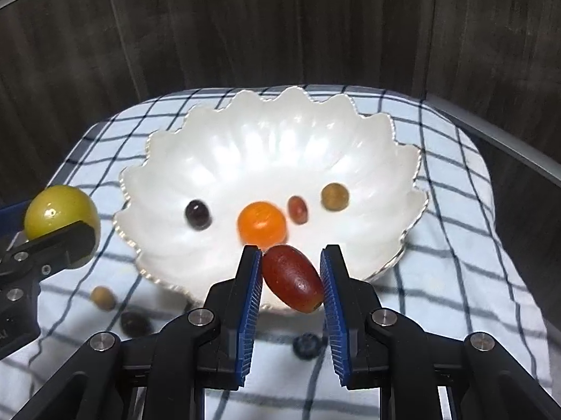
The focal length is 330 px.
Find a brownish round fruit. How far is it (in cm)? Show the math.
Position in the image: (290, 274)
Opposite edges: (273, 293), (311, 264)
Apparent span = √((311 - 273)² + (293 - 264)²) = 48 px
Actual span ≈ 1.7 cm
Depth = focal length · actual span / apparent span = 330 · 1.7 / 48 = 11.7 cm
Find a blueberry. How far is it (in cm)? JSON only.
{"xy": [308, 346], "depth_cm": 21.7}
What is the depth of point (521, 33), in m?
0.38
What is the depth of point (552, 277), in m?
0.48
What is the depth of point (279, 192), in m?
0.36
